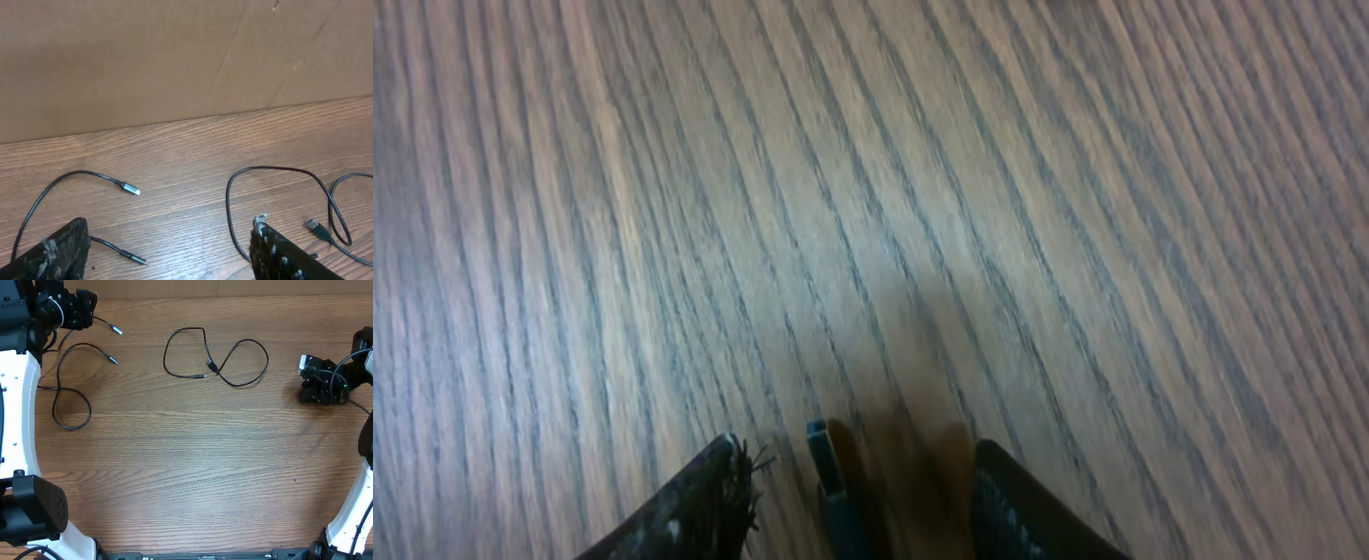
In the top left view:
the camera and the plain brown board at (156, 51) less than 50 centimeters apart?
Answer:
Yep.
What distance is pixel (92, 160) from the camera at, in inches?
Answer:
It's 16.6 inches away.
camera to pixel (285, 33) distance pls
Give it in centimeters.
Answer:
The depth is 37.9 centimeters.
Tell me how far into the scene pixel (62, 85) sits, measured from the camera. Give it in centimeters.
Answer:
That's 34.4 centimeters.
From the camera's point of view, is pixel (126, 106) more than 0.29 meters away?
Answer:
Yep.
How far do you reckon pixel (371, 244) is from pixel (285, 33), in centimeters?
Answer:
Around 36.2 centimeters, point to point.
